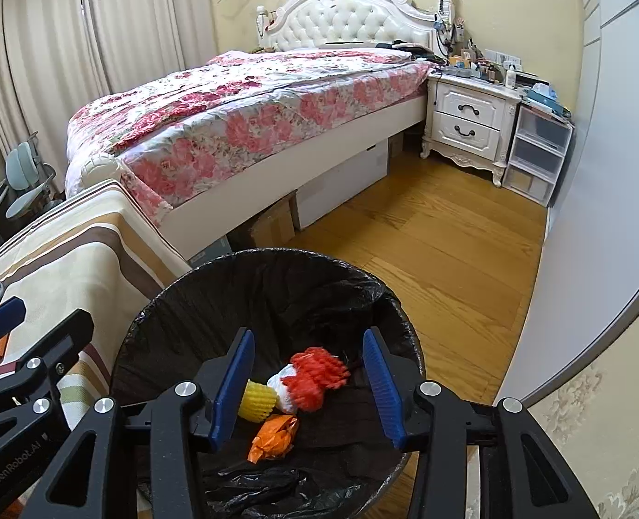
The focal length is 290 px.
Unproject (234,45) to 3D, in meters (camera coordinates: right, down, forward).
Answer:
(-0.938, -2.444, 2.456)

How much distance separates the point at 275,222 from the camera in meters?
1.024

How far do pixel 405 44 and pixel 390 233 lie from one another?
119.1 cm

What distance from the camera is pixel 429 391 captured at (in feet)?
0.239

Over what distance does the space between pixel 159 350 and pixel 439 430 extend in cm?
27.4

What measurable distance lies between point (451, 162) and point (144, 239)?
1746 millimetres

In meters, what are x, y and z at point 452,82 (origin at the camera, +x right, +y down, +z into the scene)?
(0.715, -0.941, 1.179)

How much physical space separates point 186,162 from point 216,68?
1.675 m

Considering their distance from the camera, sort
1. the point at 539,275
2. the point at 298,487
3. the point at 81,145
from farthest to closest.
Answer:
the point at 539,275 → the point at 81,145 → the point at 298,487

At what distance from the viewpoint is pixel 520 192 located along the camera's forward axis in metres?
1.316

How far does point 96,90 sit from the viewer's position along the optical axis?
64.81 inches

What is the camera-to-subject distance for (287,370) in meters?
0.310

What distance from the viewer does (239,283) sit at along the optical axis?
0.990 ft

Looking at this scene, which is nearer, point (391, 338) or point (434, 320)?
point (391, 338)

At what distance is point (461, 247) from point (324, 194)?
610mm

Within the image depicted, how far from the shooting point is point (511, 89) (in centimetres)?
110.2

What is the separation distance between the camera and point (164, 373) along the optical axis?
0.244 metres

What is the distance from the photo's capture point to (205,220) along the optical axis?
0.750m

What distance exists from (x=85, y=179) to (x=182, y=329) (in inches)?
16.83

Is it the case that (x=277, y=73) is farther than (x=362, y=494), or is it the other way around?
(x=277, y=73)

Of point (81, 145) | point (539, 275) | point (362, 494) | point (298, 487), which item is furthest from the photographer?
point (539, 275)

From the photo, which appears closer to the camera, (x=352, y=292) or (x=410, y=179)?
(x=352, y=292)

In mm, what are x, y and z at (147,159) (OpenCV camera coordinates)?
(-388, -229, 534)
